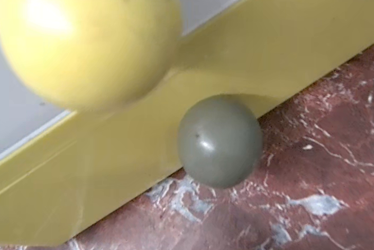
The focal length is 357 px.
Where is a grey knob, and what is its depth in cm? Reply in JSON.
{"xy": [219, 142], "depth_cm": 11.0}
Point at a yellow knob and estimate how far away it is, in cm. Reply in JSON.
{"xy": [87, 15], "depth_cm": 4.7}
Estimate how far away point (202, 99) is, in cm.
11.8
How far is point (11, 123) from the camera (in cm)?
8.6
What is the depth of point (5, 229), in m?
0.12
